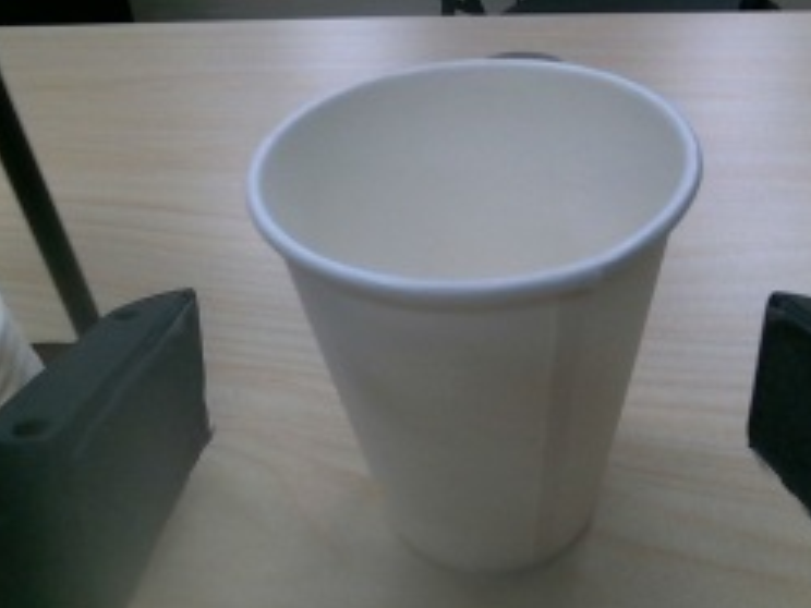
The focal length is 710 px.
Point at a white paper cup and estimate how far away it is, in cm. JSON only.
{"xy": [469, 194], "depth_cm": 15.3}
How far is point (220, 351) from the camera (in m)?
0.221
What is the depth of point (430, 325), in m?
0.099
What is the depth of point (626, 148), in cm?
13.0
